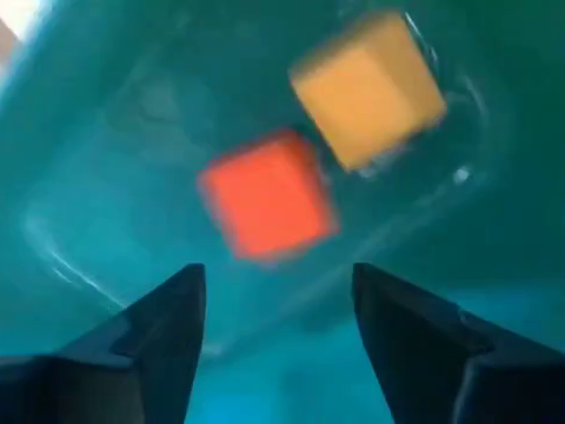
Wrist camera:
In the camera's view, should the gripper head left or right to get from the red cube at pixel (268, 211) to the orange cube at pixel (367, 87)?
right
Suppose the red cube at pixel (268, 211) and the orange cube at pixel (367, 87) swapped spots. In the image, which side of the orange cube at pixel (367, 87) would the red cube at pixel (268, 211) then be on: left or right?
right
